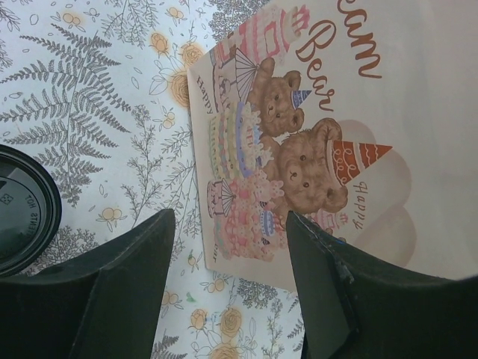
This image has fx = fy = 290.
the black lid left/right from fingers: left: 14.9 centimetres
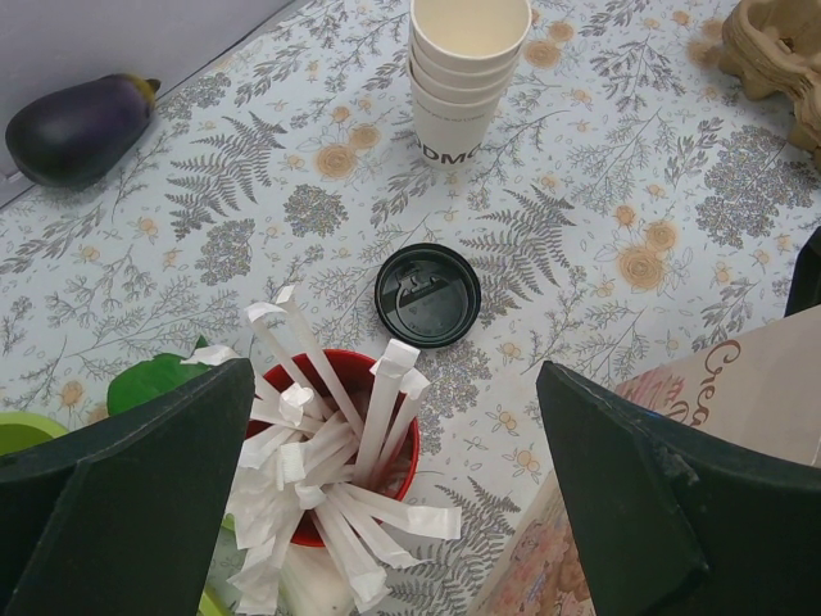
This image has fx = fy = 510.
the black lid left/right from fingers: right: 2.5 centimetres
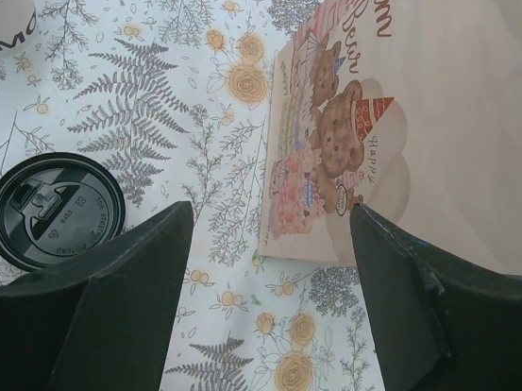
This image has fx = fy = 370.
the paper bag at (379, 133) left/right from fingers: right: 5.5 centimetres
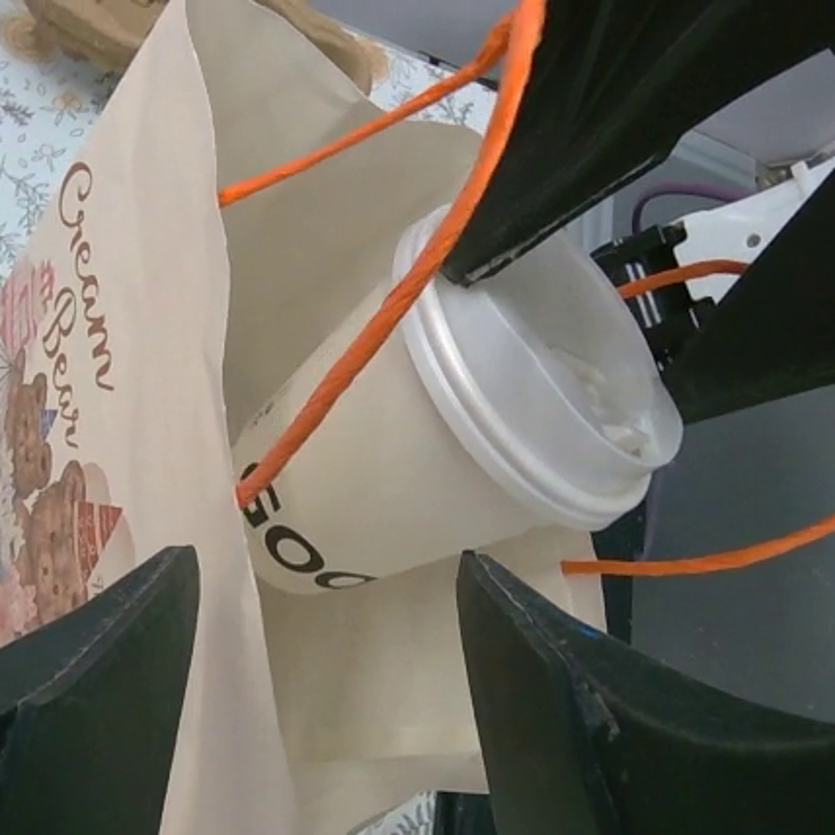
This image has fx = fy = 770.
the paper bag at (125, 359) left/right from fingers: left: 5.2 centimetres
